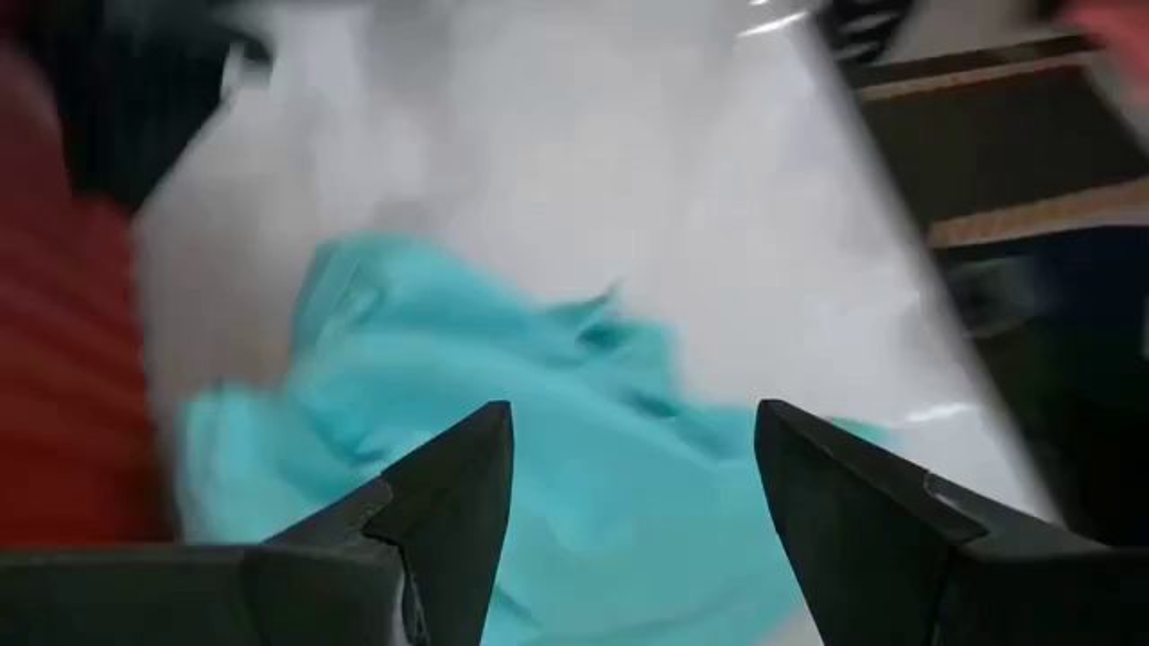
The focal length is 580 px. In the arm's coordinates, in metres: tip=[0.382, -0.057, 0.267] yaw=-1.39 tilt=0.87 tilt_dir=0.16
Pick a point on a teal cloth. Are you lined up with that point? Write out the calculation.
Teal cloth: pixel (539, 413)
Where the gripper would land if lowered vertically: (594, 557)
Error right in the picture ≈ -0.025 m
Error up in the picture ≈ 0.058 m
Picture right, in the arm's axes = (cos(yaw), sin(yaw)) = (cos(-1.39), sin(-1.39)) = (0.180, -0.984)
Picture up, in the arm's axes = (-sin(yaw), cos(yaw)) = (0.984, 0.180)
Move = error right × picture right + error up × picture up = -0.025 × (0.180, -0.984) + 0.058 × (0.984, 0.180) = (0.053, 0.035) m
Goal = tip + move = (0.382, -0.057) + (0.053, 0.035) = (0.435, -0.022) m
Length of the move = √(0.053² + 0.035²) = 0.064 m
Lined up (within 0.02 m)? 0.064 ≥ 0.02, so no
